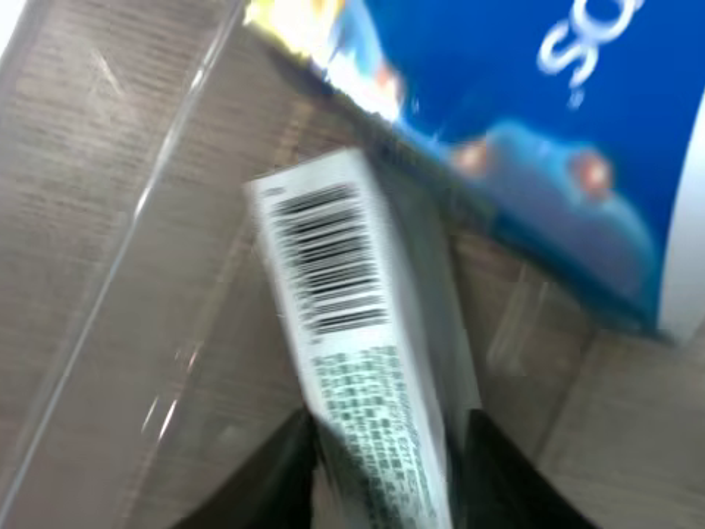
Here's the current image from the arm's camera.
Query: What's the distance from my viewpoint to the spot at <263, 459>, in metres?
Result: 0.073 metres.
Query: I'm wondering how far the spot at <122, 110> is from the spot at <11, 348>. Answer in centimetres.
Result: 7.4 centimetres.
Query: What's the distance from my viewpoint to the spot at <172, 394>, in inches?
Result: 5.6 inches.
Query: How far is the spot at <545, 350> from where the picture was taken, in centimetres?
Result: 14.5 centimetres.
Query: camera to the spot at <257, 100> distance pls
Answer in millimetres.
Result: 142 millimetres.
